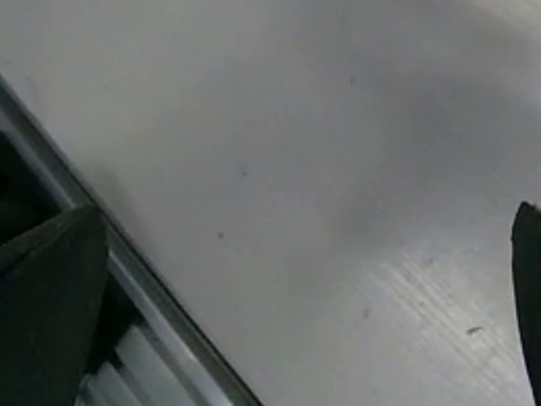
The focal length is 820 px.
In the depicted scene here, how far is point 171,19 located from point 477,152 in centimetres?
23.4

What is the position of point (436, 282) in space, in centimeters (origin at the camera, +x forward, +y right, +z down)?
(40.6, 8.3, 3.9)

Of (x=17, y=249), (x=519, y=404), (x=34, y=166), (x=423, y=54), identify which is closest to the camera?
(x=17, y=249)

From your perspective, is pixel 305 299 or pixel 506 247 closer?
pixel 506 247

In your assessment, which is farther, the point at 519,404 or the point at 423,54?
the point at 423,54

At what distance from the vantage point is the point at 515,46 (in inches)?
15.61

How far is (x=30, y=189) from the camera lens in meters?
0.567

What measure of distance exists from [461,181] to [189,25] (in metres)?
0.215

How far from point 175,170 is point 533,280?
398mm

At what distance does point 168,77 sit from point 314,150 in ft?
0.408

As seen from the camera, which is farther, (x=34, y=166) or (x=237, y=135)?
(x=34, y=166)

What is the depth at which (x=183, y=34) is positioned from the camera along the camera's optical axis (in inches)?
20.64

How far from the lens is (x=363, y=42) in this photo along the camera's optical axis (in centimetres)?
44.7

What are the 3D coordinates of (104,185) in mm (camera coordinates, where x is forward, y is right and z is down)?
(546, -108, -13)

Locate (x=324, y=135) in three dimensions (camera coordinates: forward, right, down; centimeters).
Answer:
(45.4, 3.0, -3.8)

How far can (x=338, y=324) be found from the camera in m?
0.434

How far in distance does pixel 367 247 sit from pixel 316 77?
103 millimetres

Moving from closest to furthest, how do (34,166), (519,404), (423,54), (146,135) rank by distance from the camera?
(519,404) → (423,54) → (146,135) → (34,166)

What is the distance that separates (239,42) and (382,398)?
226mm

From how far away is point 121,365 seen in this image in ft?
1.686

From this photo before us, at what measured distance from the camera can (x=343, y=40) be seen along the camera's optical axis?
455 mm

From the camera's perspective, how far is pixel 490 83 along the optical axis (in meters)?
0.402

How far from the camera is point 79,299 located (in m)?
0.139
